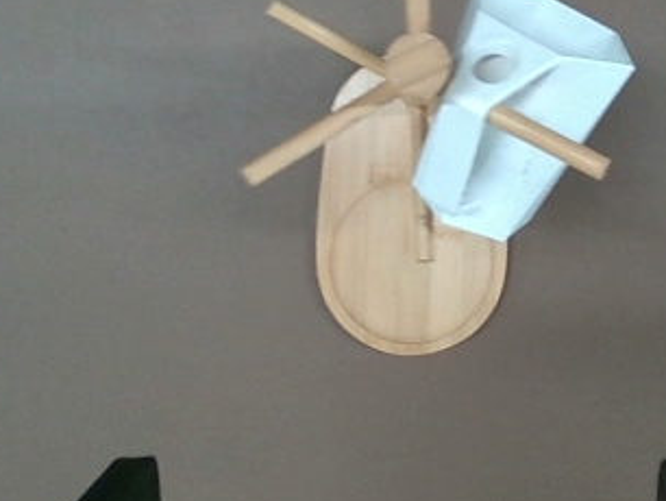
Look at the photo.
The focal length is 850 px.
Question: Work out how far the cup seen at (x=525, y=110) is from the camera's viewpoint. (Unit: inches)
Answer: 14.0 in

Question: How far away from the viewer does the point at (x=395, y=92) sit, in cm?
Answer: 35.5 cm

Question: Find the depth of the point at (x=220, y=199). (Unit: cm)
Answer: 63.2 cm

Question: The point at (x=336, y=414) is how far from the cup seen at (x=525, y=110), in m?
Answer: 0.350 m

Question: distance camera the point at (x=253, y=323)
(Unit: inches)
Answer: 25.3 in

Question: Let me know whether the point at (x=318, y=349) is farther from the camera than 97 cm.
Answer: no

